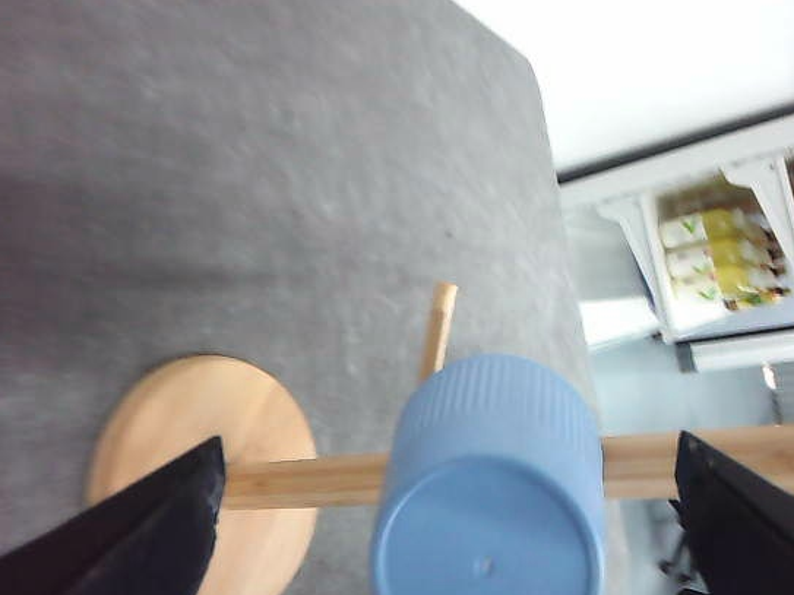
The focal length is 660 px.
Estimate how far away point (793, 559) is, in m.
0.087
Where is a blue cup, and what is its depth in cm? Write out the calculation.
Pixel: (489, 543)
Edge pixels: (382, 502), (601, 502)
Apparent size = 601 - 382 = 219 px
True size ≈ 5.7 cm
Distance = focal length · true size / apparent size = 660 · 5.7 / 219 = 17.2 cm
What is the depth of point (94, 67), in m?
0.370
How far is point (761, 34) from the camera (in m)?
1.054
